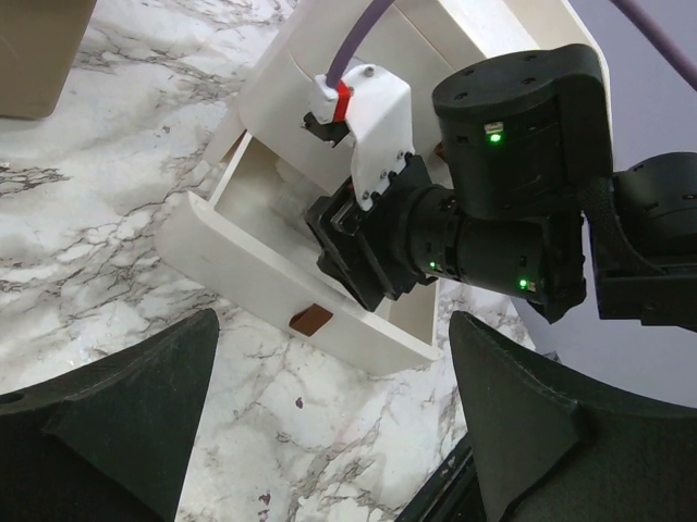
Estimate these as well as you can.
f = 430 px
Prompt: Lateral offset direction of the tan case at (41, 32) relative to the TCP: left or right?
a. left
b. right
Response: a. left

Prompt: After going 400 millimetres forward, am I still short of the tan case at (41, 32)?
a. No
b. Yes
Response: a. No

